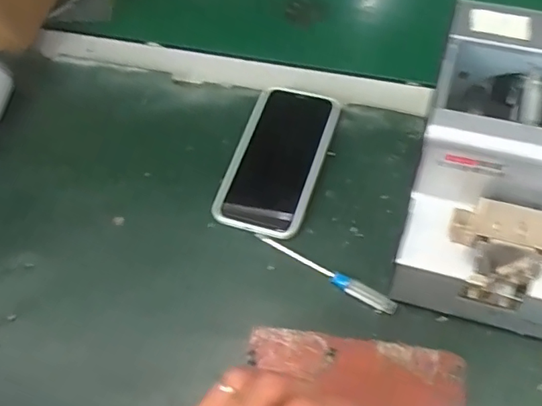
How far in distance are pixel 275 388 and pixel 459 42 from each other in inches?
9.65

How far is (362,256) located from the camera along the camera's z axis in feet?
1.422

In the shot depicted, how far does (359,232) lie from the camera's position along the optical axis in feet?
1.461

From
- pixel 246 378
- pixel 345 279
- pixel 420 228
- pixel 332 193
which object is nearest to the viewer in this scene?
pixel 246 378

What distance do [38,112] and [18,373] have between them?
0.240m

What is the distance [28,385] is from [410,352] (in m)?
0.345

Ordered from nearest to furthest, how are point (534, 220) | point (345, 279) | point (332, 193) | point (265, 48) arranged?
point (534, 220) → point (345, 279) → point (332, 193) → point (265, 48)

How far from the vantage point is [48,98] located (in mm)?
534

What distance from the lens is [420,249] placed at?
345 millimetres

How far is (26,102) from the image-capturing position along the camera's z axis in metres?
0.542

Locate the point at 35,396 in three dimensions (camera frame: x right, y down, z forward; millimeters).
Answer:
(-211, 175, 504)

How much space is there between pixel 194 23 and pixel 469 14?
0.714 meters

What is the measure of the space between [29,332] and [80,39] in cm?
32.3

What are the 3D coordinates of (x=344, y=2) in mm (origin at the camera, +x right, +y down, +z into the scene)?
(163, -440, 1152)

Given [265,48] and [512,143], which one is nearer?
[512,143]

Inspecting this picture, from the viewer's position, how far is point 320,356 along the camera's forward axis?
359mm

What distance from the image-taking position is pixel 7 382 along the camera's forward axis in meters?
0.476

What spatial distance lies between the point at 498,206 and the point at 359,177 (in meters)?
0.165

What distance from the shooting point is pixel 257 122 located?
1.645 feet

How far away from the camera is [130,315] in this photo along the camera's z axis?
528 millimetres

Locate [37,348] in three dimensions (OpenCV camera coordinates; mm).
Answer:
(-201, 126, 484)

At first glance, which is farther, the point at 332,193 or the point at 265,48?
the point at 265,48
